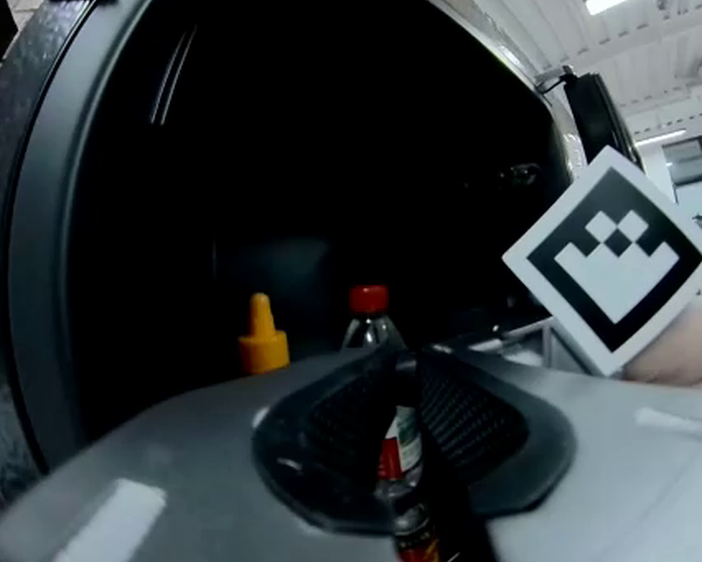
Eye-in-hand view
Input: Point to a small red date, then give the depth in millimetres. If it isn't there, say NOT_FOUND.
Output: NOT_FOUND
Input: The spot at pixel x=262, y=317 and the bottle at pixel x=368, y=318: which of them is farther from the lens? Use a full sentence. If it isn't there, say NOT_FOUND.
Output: Checking the spot at pixel x=262, y=317 against the bottle at pixel x=368, y=318, the farther from the camera turns out to be the bottle at pixel x=368, y=318.
